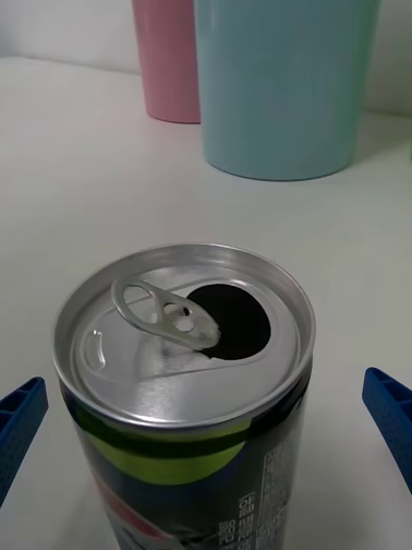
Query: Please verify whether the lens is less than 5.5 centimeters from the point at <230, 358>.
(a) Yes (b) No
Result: (b) No
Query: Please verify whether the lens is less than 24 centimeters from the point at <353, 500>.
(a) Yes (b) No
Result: (a) Yes
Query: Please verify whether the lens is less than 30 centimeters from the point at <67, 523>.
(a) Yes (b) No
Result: (a) Yes
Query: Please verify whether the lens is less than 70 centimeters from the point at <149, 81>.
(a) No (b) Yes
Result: (b) Yes
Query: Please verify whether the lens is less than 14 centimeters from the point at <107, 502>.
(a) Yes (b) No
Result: (a) Yes
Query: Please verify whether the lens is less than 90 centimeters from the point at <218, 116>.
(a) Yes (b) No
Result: (a) Yes
